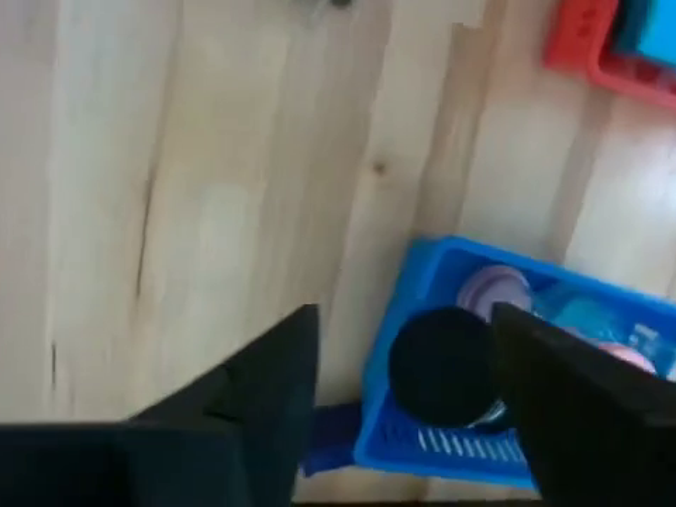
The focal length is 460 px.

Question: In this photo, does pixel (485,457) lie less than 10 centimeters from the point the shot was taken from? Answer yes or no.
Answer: No.

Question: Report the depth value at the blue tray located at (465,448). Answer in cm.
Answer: About 23.6 centimeters.

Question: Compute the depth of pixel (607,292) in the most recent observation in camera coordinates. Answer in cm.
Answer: About 21.5 centimeters.

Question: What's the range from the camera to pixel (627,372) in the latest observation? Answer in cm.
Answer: About 6.7 centimeters.

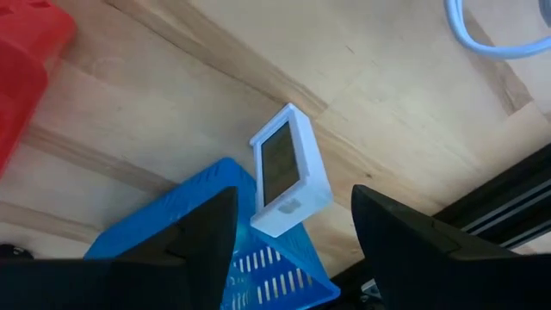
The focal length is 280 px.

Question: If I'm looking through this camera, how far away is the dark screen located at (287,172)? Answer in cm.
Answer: About 12.2 centimeters.

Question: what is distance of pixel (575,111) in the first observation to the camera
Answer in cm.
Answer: About 23.7 centimeters.

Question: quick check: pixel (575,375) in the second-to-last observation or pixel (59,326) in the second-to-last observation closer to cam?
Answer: Pixel (575,375) in the second-to-last observation.

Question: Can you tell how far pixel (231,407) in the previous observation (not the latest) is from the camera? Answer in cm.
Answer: About 6.2 centimeters.

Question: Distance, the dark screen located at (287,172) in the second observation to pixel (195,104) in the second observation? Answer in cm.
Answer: About 6.7 centimeters.

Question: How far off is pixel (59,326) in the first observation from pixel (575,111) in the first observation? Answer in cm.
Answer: About 28.5 centimeters.

